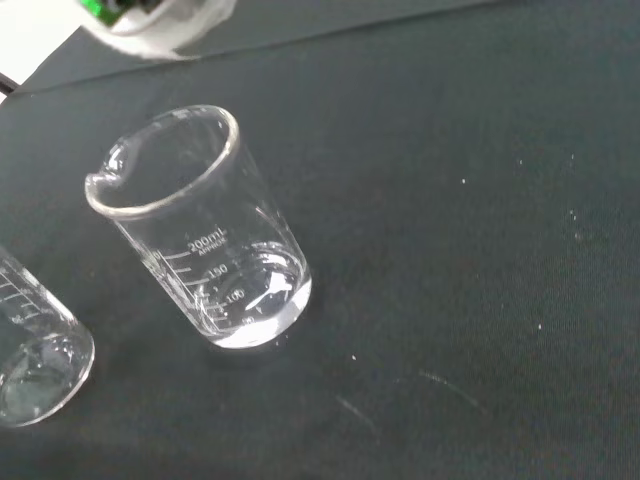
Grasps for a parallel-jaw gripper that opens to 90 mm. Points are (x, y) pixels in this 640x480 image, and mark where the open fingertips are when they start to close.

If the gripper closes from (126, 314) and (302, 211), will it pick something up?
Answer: No

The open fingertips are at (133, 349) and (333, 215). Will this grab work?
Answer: No

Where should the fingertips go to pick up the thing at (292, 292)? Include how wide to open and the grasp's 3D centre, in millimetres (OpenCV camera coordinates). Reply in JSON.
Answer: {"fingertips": [[102, 259], [276, 153]], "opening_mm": 89, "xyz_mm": [-58, -16, 272]}

